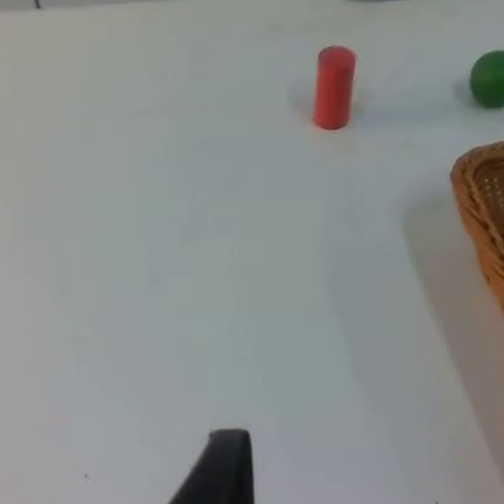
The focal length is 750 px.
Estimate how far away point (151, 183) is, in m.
0.584
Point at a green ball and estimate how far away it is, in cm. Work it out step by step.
Pixel: (497, 79)
Opposite edges: (497, 51), (497, 107)
Size in the image = 107 − 51 = 56 px
True size ≈ 4.5 cm
Depth = focal length × true size / size in the image = 750 × 4.5 / 56 = 60.3 cm
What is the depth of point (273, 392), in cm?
46.0
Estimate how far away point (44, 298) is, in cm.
50.8
